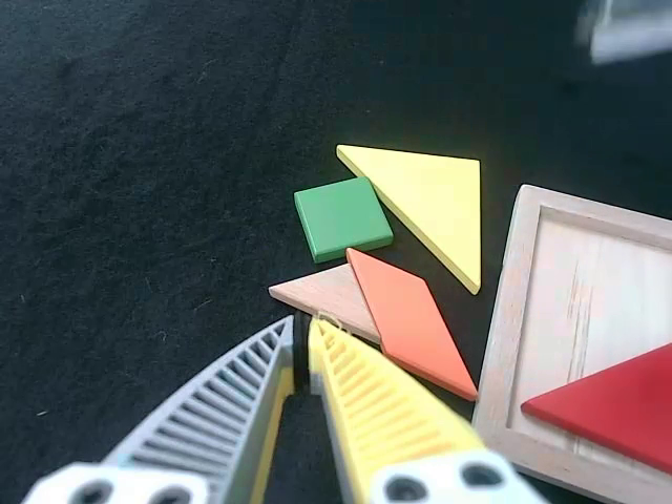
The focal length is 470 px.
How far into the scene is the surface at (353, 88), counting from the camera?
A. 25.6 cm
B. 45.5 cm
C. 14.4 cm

A

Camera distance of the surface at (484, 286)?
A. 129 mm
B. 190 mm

B

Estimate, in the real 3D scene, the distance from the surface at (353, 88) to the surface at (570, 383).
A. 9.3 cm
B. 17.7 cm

B

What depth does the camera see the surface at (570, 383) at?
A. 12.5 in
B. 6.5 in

B

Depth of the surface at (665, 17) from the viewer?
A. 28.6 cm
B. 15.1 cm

A

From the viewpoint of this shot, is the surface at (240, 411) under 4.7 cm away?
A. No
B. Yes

A

